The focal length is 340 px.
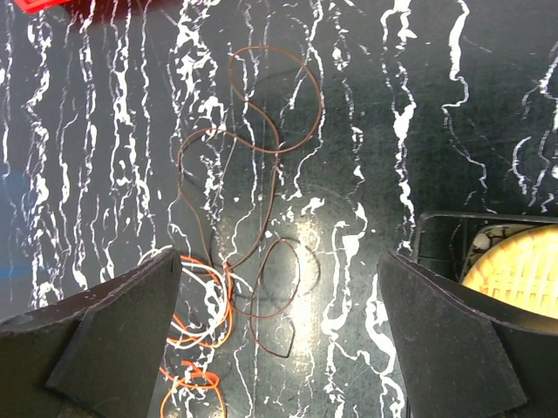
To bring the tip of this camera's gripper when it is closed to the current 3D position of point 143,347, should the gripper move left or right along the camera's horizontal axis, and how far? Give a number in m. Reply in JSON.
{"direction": "left", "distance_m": 0.043}

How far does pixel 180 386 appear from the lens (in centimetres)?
38.4

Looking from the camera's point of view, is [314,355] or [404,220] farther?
[314,355]

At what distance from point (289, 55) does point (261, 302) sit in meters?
0.235

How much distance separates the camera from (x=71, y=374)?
72mm

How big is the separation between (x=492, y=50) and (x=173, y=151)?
0.304m

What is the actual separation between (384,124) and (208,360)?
295 millimetres

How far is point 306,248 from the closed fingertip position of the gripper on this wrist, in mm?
166

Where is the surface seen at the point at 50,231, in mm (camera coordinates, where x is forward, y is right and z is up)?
(472, -325, -26)

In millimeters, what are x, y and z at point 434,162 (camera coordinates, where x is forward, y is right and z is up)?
(265, 119, 39)

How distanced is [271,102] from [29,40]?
0.401 metres

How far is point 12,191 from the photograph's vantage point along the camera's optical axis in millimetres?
506

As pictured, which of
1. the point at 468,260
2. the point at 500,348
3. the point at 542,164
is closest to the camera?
the point at 500,348

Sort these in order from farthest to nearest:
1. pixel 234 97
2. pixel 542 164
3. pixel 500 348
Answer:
pixel 234 97, pixel 542 164, pixel 500 348

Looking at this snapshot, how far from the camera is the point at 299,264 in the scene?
0.316 m

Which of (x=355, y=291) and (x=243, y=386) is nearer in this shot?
(x=355, y=291)

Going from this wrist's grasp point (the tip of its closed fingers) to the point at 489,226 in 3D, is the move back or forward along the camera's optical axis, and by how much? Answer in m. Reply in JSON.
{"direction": "forward", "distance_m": 0.058}

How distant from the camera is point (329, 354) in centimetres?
30.8

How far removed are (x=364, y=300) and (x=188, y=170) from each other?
8.72 inches

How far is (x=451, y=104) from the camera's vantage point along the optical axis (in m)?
0.258

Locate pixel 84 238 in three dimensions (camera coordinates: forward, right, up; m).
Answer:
(0.442, -0.259, -0.033)

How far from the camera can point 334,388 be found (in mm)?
307

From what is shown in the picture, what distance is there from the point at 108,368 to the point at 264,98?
11.08 inches

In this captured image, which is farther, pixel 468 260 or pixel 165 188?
pixel 165 188

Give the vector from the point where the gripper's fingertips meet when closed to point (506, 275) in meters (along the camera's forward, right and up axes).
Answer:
(0.052, 0.135, -0.018)

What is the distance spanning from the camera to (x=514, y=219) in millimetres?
212

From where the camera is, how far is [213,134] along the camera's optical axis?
35.0 cm
